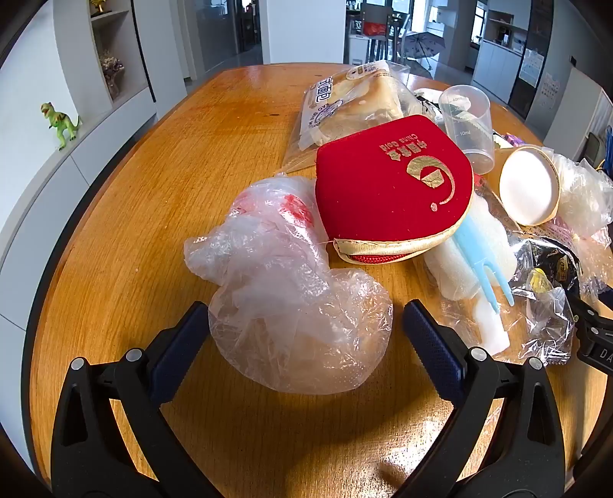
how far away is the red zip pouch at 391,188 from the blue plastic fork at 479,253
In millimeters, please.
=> 59
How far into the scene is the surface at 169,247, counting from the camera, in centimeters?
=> 14.3
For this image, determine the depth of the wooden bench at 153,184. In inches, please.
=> 7.2
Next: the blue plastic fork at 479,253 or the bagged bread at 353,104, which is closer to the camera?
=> blue plastic fork
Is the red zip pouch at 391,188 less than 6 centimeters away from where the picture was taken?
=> no
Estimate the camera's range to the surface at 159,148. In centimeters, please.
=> 22.1
